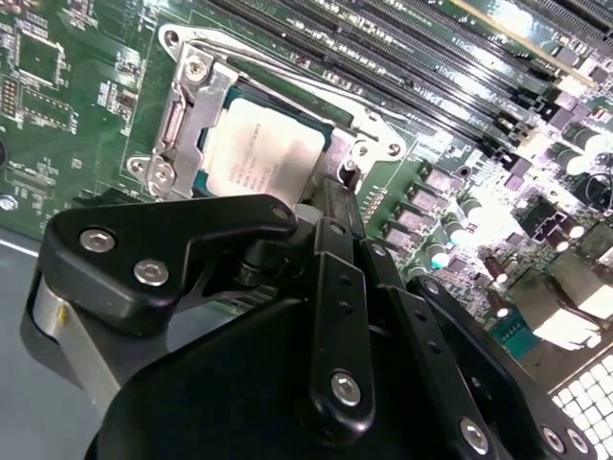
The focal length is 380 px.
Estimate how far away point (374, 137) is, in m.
0.151
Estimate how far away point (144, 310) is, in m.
0.067
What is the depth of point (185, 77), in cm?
13.9
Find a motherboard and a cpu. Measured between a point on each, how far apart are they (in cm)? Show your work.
Motherboard: pixel (58, 114), depth ≈ 15.4 cm
Cpu: pixel (263, 154), depth ≈ 15.1 cm
Difference across the image ≈ 8.7 cm
Depth difference = 15.4 - 15.1 = 0.3 cm
Straight-line distance = sqrt(difference across the image^2 + depth difference^2) = sqrt(8.7^2 + 0.3^2) = 8.7 cm
